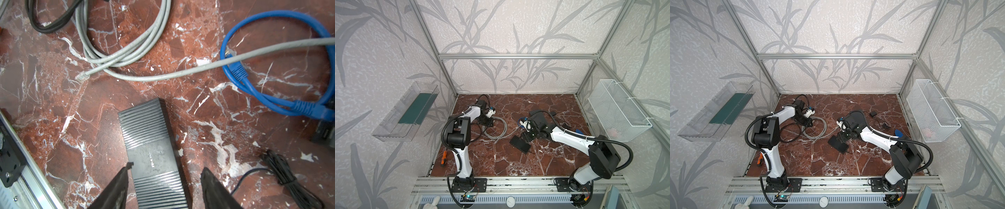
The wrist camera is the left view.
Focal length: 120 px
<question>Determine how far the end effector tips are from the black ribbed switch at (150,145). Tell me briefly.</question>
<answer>The black ribbed switch at (150,145) sits 63 mm from the gripper's fingertips.</answer>
